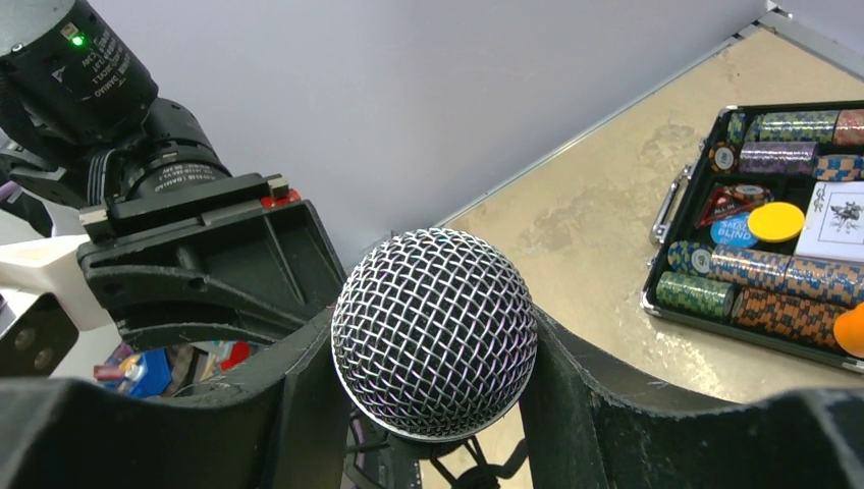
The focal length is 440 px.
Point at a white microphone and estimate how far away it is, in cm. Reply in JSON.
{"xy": [433, 331], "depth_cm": 9.0}
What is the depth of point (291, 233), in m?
0.224
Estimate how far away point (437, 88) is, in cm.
70.4
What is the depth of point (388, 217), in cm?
88.4
